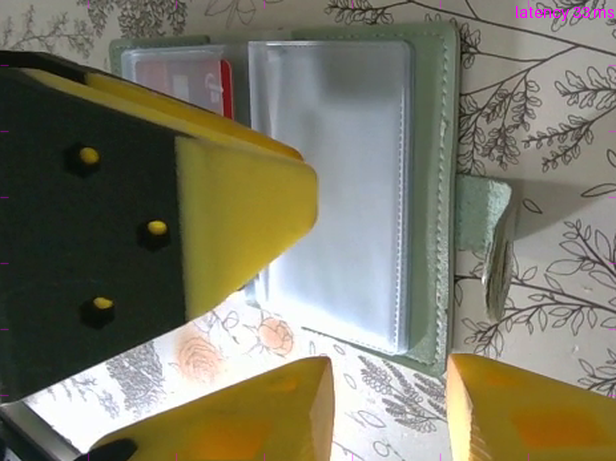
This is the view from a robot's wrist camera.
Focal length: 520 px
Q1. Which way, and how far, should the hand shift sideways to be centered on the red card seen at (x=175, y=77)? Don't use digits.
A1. eight centimetres to the left

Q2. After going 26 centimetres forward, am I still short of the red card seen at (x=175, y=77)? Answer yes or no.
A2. no

